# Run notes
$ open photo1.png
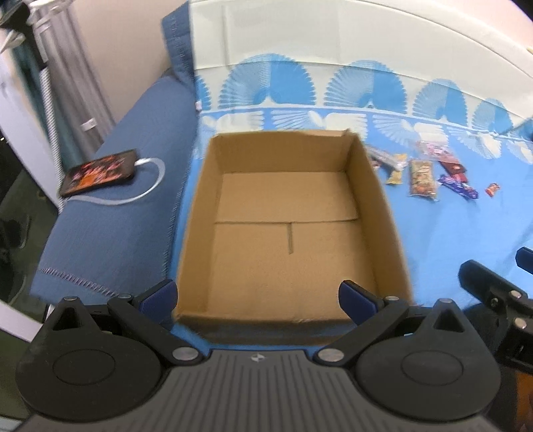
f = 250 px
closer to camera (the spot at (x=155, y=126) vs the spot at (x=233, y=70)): the spot at (x=155, y=126)
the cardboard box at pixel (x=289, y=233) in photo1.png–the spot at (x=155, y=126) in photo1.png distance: 0.358 m
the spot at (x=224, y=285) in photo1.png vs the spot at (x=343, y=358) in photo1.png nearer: the spot at (x=343, y=358) in photo1.png
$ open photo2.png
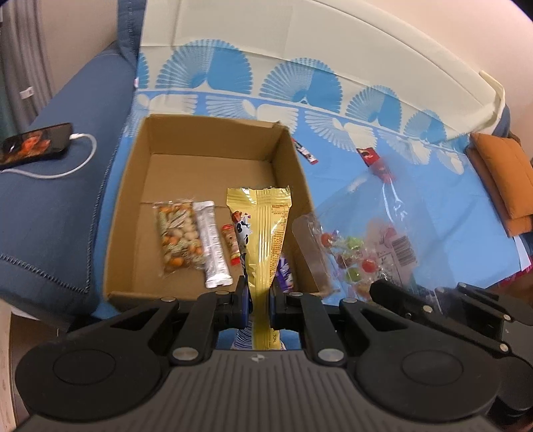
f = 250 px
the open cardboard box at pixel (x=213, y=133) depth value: 0.458 m
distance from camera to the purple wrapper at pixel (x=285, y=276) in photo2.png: 0.368 m
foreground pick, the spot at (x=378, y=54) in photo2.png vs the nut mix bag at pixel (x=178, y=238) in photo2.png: the nut mix bag at pixel (x=178, y=238) in photo2.png
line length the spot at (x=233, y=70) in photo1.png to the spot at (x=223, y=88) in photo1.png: 0.059 m
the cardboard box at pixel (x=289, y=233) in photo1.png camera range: 0.424 m
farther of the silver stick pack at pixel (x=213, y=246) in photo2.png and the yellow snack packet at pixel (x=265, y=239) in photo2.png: the silver stick pack
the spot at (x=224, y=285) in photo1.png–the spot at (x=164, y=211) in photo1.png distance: 0.165 m
